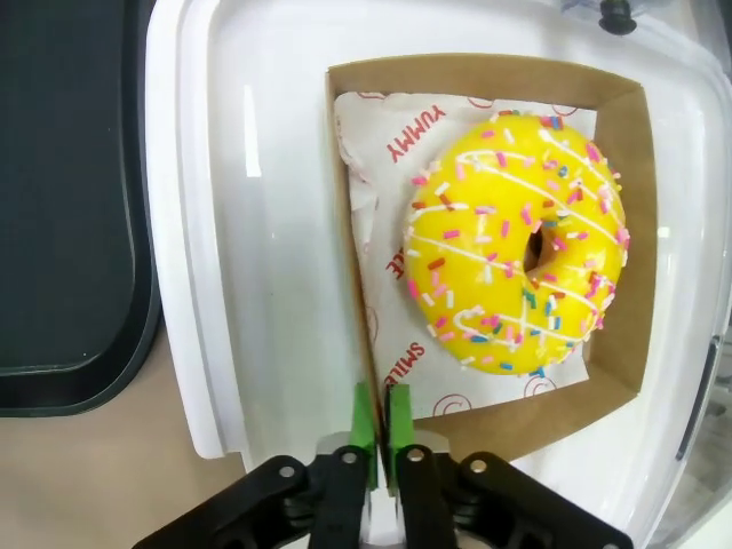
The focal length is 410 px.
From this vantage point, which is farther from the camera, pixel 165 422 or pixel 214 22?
pixel 165 422

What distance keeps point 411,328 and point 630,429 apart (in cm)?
18.5

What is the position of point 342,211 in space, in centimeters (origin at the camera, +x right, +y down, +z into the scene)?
(-0.8, -2.3, 13.0)

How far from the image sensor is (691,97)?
0.571ft

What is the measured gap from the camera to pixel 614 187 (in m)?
0.13

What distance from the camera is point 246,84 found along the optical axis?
0.12 metres

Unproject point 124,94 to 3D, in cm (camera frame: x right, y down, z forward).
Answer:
(-8.5, -6.6, 11.6)

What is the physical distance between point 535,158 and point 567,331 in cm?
6.2

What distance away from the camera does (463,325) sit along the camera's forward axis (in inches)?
5.14

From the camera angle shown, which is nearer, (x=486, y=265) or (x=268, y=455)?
(x=486, y=265)

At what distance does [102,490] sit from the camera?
14.9 cm

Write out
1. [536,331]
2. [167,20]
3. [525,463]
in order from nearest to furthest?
1. [167,20]
2. [536,331]
3. [525,463]

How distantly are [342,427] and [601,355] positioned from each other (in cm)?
12.1

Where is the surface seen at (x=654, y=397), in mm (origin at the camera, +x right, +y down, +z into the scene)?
(192, 76, 220)

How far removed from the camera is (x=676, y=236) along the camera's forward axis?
19.2cm

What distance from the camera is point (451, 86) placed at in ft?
0.42

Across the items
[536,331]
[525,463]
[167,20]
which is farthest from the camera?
[525,463]

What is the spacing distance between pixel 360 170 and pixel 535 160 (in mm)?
58

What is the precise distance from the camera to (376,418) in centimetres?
12.4

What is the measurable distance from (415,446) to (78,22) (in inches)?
7.32

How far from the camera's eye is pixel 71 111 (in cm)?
11.2

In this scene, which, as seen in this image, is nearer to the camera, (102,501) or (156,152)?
(156,152)

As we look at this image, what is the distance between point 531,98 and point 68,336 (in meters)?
0.20
